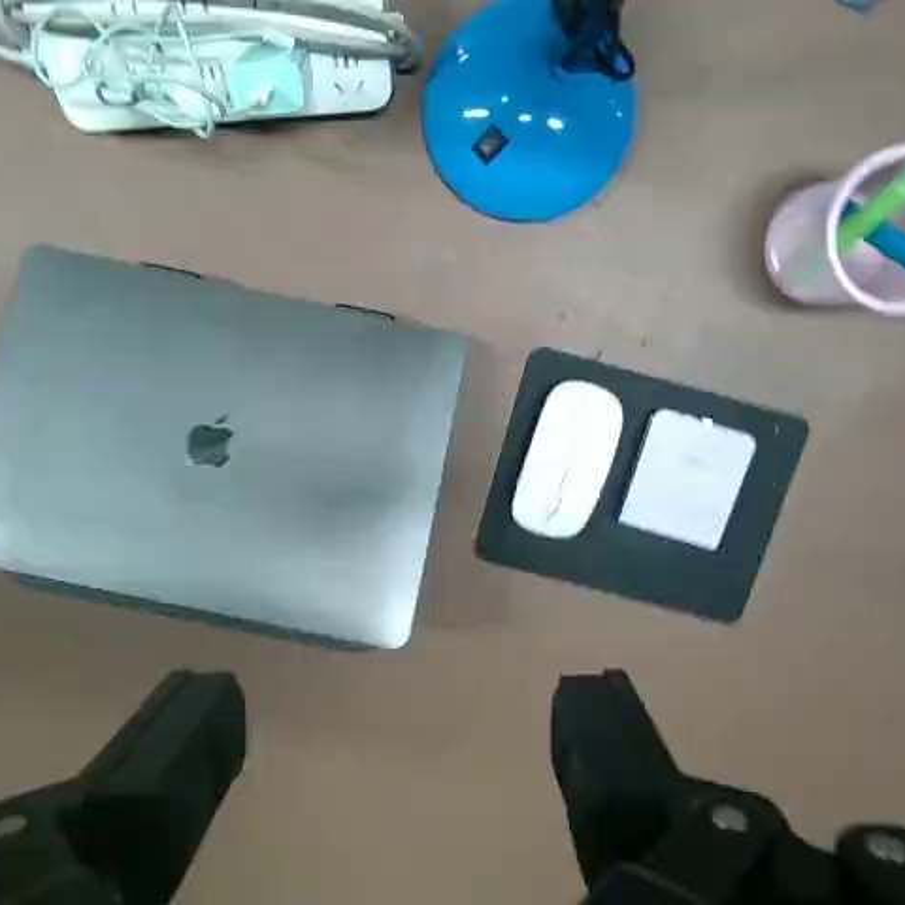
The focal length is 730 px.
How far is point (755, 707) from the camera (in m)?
0.558
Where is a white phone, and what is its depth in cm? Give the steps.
Location: (687, 481)
Opposite edges: (668, 537), (708, 417)
Size in pixels = √((708 - 668)² + (537 - 417)²) = 126 px
Physical size ≈ 9.1 cm
Depth = focal length · physical size / size in pixels = 730 · 9.1 / 126 = 52.7 cm
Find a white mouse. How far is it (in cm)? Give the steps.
Location: (566, 459)
Opposite edges: (542, 534), (594, 385)
Size in pixels = √((594 - 542)² + (534 - 385)²) = 158 px
Physical size ≈ 11.1 cm
Depth = focal length · physical size / size in pixels = 730 · 11.1 / 158 = 51.3 cm
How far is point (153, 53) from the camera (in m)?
0.410
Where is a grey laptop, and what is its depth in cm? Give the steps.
Location: (206, 472)
Opposite edges: (169, 605), (238, 288)
Size in pixels = √((238 - 169)² + (605 - 288)²) = 324 px
Physical size ≈ 21.0 cm
Depth = focal length · physical size / size in pixels = 730 · 21.0 / 324 = 47.3 cm
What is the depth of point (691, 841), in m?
0.087
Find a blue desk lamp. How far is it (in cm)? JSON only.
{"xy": [526, 104], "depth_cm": 46.3}
